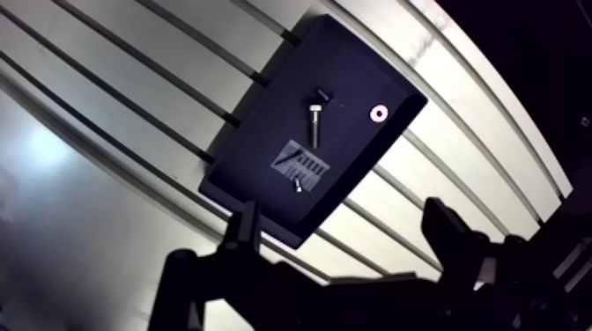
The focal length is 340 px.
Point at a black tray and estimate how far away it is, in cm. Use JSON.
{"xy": [264, 150], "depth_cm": 33.9}
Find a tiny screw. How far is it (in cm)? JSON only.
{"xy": [298, 186], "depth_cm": 35.0}
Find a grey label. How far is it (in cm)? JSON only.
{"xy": [302, 162], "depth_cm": 34.4}
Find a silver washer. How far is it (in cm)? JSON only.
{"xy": [379, 112], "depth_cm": 32.3}
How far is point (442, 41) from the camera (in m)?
0.301
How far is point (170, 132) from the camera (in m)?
0.345
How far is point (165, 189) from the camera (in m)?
0.369
